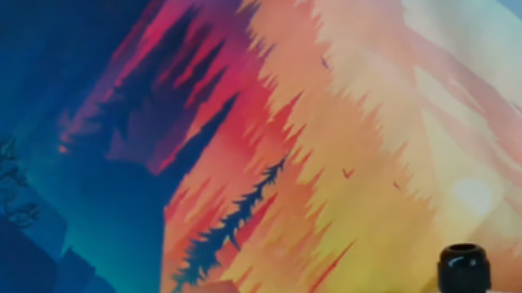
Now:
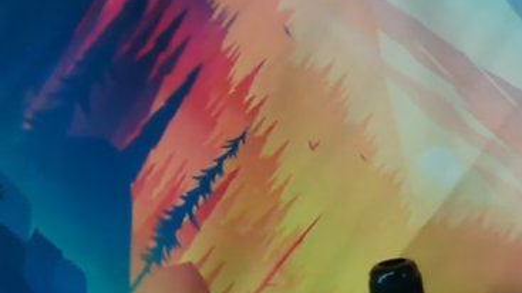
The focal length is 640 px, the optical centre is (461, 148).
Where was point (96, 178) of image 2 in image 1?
[130, 200]
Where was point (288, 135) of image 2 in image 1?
[320, 163]
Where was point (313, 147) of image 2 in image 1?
[348, 175]
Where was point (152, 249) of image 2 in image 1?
[185, 270]
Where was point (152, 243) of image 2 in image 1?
[185, 264]
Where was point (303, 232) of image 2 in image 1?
[332, 257]
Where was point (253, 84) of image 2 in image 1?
[292, 114]
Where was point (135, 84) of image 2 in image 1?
[172, 110]
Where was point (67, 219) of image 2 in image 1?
[101, 239]
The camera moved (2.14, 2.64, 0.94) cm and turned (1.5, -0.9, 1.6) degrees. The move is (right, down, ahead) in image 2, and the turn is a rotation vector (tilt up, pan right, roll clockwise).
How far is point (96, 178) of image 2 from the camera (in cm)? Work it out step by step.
Match in image 1: (130, 200)
Lens distortion: small
Corrected for the turn = (130, 200) rotated by (-1.5, 0.9, -1.6) degrees = (144, 225)
Disparity in x = 144 - 96 = 48 px
Pixels from centre = 144 - 461 = -317 px
Depth = (focal length × move right - pixels from centre × move ahead) / disparity = (640 × 2.14 - (-317) × 0.94) / 48 = (1369.6 - (-297.98)) / 48 = 1667.58 / 48 = 34.7 cm
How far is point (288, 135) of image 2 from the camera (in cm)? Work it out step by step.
Match in image 1: (320, 163)
Lens distortion: small
Corrected for the turn = (320, 163) rotated by (-1.5, 0.9, -1.6) degrees = (331, 183)
Disparity in y = 183 - 135 = 48 px
Pixels from centre = 183 - 148 = 35 px
Depth = (focal length × move down - pixels from centre × move ahead) / disparity = (640 × 2.64 - 35 × 0.94) / 48 = (1689.6 - 32.9) / 48 = 1656.7 / 48 = 34.5 cm
